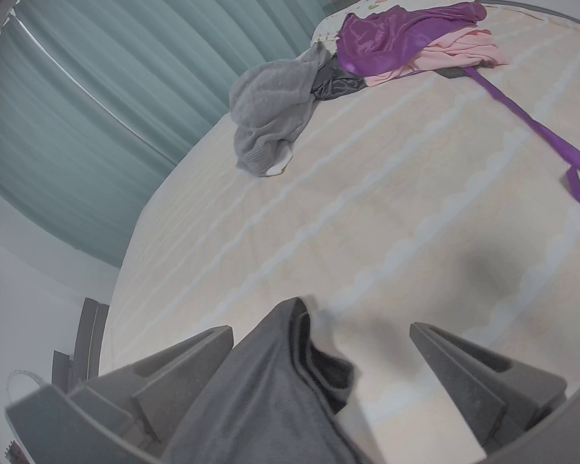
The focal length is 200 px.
As seen in the photo, which lies farther from the camera: the surface at (249, 203) or the surface at (184, 82)?
It would be the surface at (184, 82).

Say the depth of the surface at (378, 384). Round it.
Somewhere near 0.10m.

Can you tell how far the surface at (393, 166) is from the camera? Round it.
0.17m or so.

How far into the scene is the surface at (430, 343), counting from the camera? Round it.
Estimated at 0.06m.

From the camera, how far is the surface at (362, 141)? Round it.
Around 0.21m.

